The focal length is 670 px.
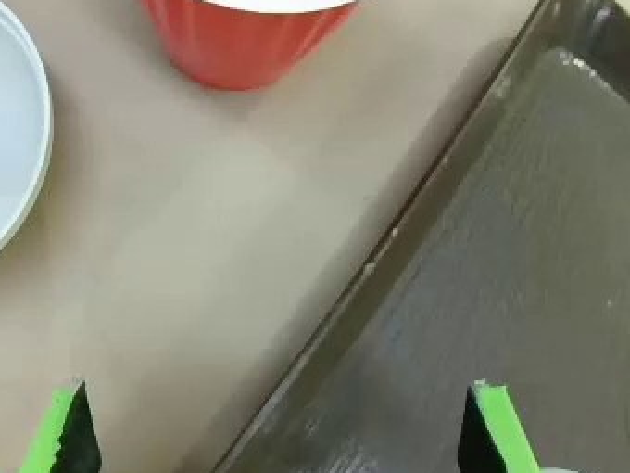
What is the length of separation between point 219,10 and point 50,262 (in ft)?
0.416

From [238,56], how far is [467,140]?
0.105 m

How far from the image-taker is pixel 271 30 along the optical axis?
0.176 metres

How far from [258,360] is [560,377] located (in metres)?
0.128

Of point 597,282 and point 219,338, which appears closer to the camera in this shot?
point 219,338

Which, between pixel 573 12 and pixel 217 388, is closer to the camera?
pixel 217 388

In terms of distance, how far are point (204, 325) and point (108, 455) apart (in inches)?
2.42

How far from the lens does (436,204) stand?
0.867 ft

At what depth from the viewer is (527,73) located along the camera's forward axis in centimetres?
28.5

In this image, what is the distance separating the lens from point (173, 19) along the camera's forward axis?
0.611 feet

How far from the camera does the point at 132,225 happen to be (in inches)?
9.68

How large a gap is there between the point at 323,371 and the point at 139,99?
12.7 cm

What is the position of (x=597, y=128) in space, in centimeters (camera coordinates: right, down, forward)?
(13.2, -4.9, 29.0)

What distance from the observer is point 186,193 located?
0.825 ft

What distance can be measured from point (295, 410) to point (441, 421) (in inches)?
2.34

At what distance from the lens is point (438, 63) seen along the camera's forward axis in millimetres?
281

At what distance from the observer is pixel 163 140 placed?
0.829ft

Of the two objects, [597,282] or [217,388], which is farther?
[597,282]

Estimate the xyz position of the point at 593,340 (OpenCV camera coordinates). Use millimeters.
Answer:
(123, 46, 275)

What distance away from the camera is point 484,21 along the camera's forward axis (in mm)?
290

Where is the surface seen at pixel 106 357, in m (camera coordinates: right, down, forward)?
(-0.077, 0.045, 0.237)
